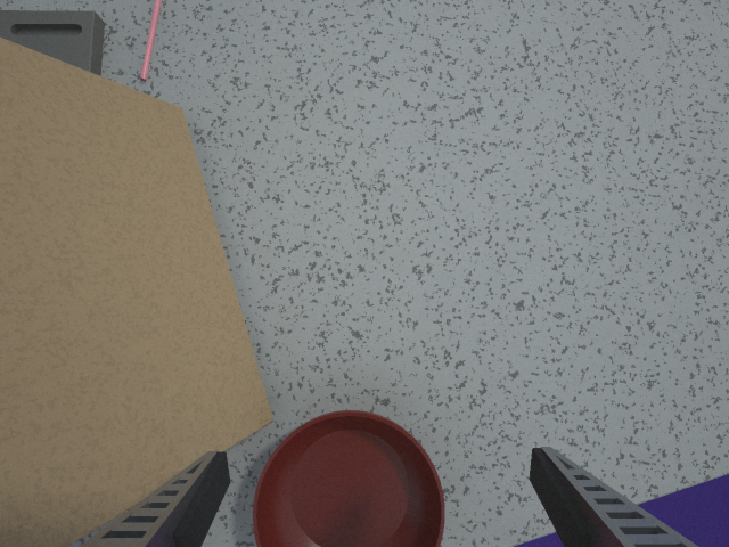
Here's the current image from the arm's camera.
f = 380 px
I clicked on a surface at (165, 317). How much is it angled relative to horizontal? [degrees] 61
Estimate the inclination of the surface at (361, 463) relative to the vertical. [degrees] 90
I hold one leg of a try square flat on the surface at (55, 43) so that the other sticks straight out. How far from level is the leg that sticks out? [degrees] 90
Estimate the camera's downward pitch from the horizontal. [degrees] 84
